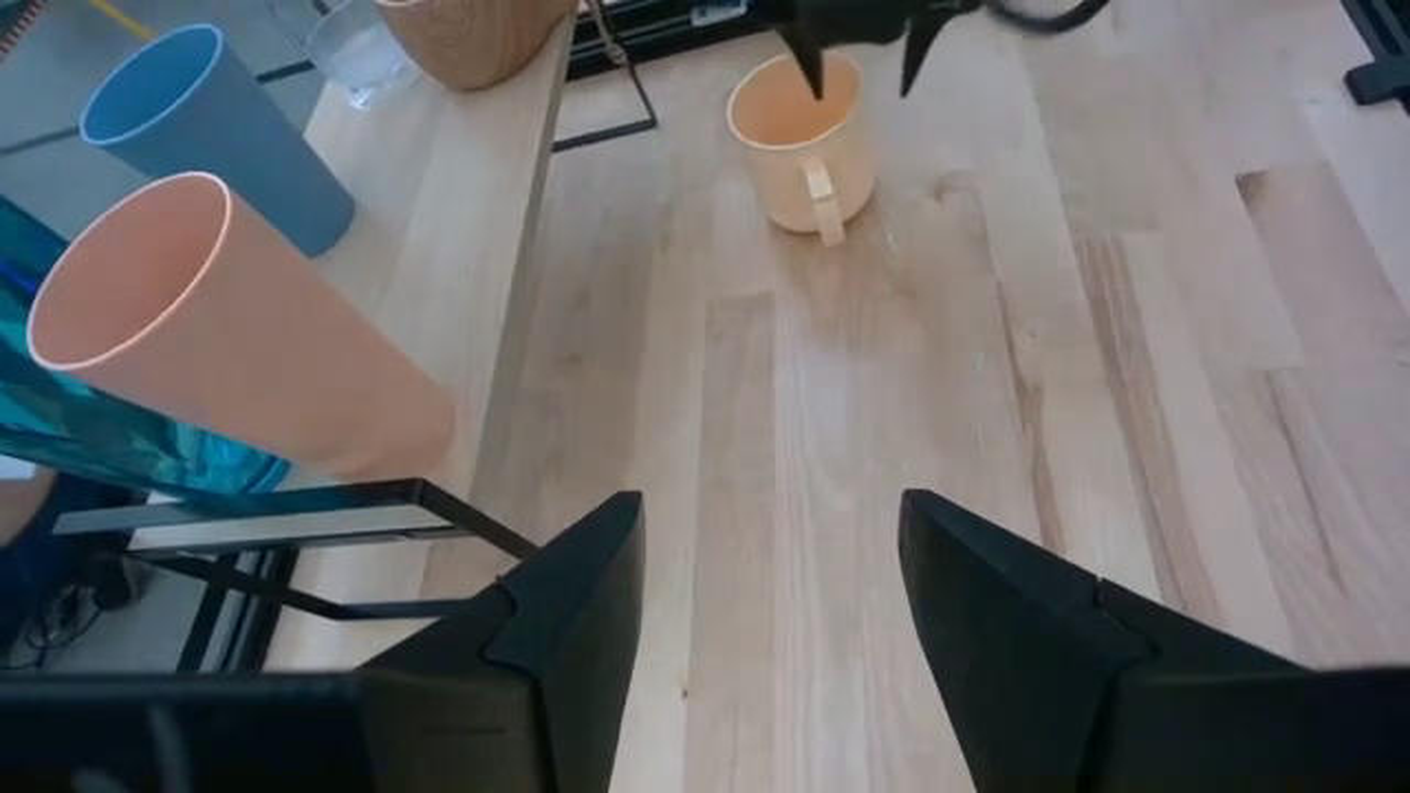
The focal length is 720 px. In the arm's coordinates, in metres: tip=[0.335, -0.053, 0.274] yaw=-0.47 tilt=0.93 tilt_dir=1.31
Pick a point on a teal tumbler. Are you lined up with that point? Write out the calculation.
Teal tumbler: pixel (76, 430)
Going straight down, the gripper lands at: (891, 737)
Gap right in the image ≈ -0.289 m
Gap up in the image ≈ 0.094 m
Image right, in the arm's axes = (cos(yaw), sin(yaw)) = (cos(-0.47), sin(-0.47)) = (0.892, -0.453)
Image up, in the arm's axes = (-sin(yaw), cos(yaw)) = (0.453, 0.892)
Move = gap right * image right + gap up * image up = -0.289 * (0.892, -0.453) + 0.094 * (0.453, 0.892) = (-0.215, 0.215) m
Target = tip + move = (0.335, -0.053) + (-0.215, 0.215) = (0.120, 0.162) m
Length of the move = sqrt((-0.215)^2 + 0.215^2) = 0.304 m
Lined up (within 0.02 m)? 0.304 >= 0.02, so no
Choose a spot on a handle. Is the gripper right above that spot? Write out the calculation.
Handle: pixel (820, 179)
Going straight down, the gripper lands at: (891, 737)
Gap right in the image ≈ 0.001 m
Gap up in the image ≈ 0.290 m
Image right, in the arm's axes = (cos(yaw), sin(yaw)) = (cos(-0.47), sin(-0.47)) = (0.892, -0.453)
Image up, in the arm's axes = (-sin(yaw), cos(yaw)) = (0.453, 0.892)
Move = gap right * image right + gap up * image up = 0.001 * (0.892, -0.453) + 0.290 * (0.453, 0.892) = (0.132, 0.258) m
Target = tip + move = (0.335, -0.053) + (0.132, 0.258) = (0.467, 0.205) m
Length of the move = sqrt(0.132^2 + 0.258^2) = 0.290 m
Lined up (within 0.02 m)? 0.290 >= 0.02, so no
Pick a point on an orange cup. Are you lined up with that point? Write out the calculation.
Orange cup: pixel (188, 316)
Going straight down, the gripper lands at: (891, 737)
Gap right in the image ≈ -0.172 m
Gap up in the image ≈ 0.087 m
Image right, in the arm's axes = (cos(yaw), sin(yaw)) = (cos(-0.47), sin(-0.47)) = (0.892, -0.453)
Image up, in the arm's axes = (-sin(yaw), cos(yaw)) = (0.453, 0.892)
Move = gap right * image right + gap up * image up = -0.172 * (0.892, -0.453) + 0.087 * (0.453, 0.892) = (-0.114, 0.156) m
Target = tip + move = (0.335, -0.053) + (-0.114, 0.156) = (0.221, 0.103) m
Length of the move = sqrt((-0.114)^2 + 0.156^2) = 0.193 m
Lined up (within 0.02 m)? 0.193 >= 0.02, so no
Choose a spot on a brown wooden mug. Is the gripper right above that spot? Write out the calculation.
Brown wooden mug: pixel (472, 40)
Going straight down, the gripper lands at: (891, 737)
Gap right in the image ≈ -0.181 m
Gap up in the image ≈ 0.351 m
Image right, in the arm's axes = (cos(yaw), sin(yaw)) = (cos(-0.47), sin(-0.47)) = (0.892, -0.453)
Image up, in the arm's axes = (-sin(yaw), cos(yaw)) = (0.453, 0.892)
Move = gap right * image right + gap up * image up = -0.181 * (0.892, -0.453) + 0.351 * (0.453, 0.892) = (-0.002, 0.395) m
Target = tip + move = (0.335, -0.053) + (-0.002, 0.395) = (0.333, 0.342) m
Length of the move = sqrt((-0.002)^2 + 0.395^2) = 0.395 m
Lined up (within 0.02 m)? 0.395 >= 0.02, so no
